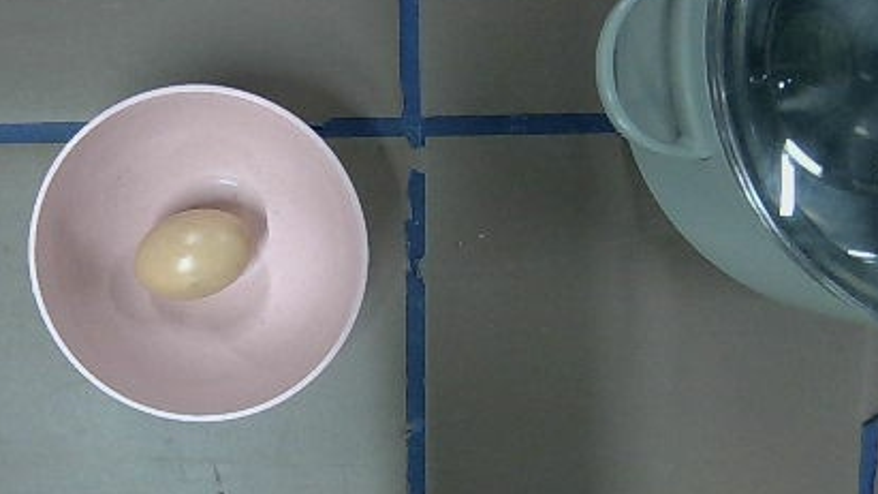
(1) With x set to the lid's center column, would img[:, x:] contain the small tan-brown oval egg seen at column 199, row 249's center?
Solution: no
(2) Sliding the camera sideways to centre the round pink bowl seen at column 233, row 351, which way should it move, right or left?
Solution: left
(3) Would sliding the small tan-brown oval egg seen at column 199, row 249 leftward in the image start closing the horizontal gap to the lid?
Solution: no
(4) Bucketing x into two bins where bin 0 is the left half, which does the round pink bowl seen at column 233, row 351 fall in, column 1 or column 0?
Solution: column 0
